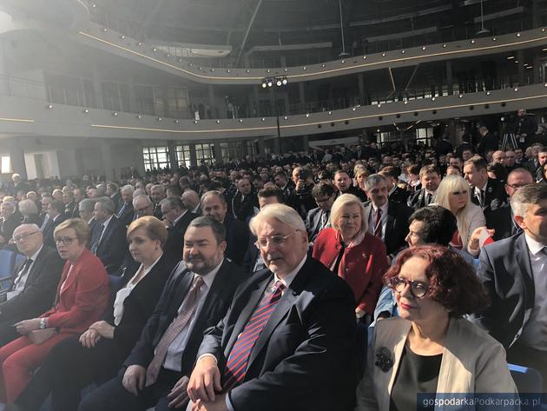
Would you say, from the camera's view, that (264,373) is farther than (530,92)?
No

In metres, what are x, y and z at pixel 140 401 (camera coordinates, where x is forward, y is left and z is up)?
(2.73, 0.88, -1.29)

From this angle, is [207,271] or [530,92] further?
[530,92]

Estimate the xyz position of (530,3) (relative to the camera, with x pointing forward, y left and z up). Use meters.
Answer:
(32.31, -19.98, 15.68)

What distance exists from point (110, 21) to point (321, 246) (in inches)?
1001

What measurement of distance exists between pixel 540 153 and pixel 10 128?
53.1 ft

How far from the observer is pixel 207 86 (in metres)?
32.8

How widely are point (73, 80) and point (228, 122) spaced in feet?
37.8

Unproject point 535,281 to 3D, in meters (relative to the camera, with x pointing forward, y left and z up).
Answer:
(2.37, -1.49, -0.44)

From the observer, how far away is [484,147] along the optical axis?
1121 cm

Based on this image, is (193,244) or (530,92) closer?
(193,244)

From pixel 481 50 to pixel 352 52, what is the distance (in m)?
11.6

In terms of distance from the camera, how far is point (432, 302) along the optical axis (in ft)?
5.64

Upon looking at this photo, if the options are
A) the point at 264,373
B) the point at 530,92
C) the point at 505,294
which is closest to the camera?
the point at 264,373

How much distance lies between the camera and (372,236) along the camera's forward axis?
11.3 ft

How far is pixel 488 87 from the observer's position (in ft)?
99.9

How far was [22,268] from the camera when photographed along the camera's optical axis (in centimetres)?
472

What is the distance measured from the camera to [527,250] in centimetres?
240

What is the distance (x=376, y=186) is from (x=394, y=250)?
2.37 feet

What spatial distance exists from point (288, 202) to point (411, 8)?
36.8 metres

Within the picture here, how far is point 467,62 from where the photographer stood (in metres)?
33.1

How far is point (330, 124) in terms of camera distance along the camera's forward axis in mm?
32875

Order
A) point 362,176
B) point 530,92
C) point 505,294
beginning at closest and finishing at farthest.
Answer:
point 505,294
point 362,176
point 530,92
